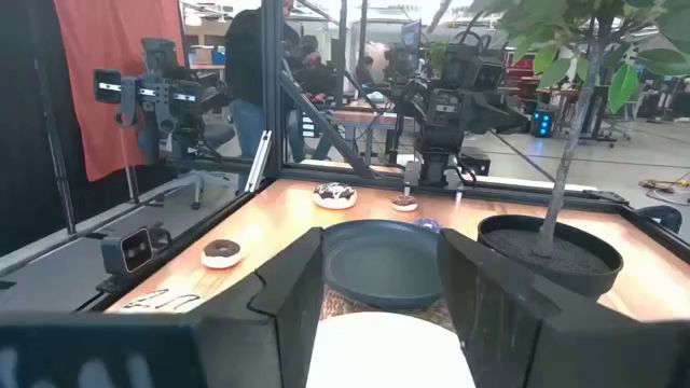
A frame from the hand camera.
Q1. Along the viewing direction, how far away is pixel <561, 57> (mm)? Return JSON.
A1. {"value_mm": 342}

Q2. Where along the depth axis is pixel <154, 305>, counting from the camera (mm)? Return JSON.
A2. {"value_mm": 374}

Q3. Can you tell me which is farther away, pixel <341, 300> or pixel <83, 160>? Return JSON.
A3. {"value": "pixel <83, 160>"}

